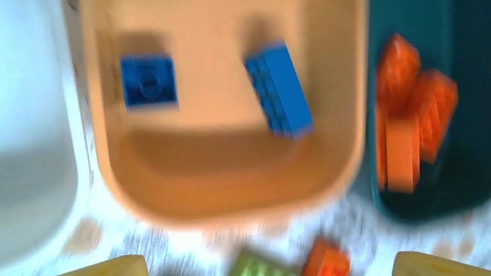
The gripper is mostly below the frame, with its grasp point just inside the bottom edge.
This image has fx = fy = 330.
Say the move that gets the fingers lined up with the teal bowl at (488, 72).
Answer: Needs 0.206m right and 0.004m up to point at the teal bowl at (488, 72).
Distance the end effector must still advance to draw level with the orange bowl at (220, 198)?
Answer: 0.116m or so.
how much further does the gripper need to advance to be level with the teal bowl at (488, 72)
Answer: Looks like 0.234m.
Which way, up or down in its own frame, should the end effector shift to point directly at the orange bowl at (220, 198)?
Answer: In the gripper's frame, the vertical direction toward the orange bowl at (220, 198) is down.
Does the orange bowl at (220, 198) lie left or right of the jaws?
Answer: I'd say left.
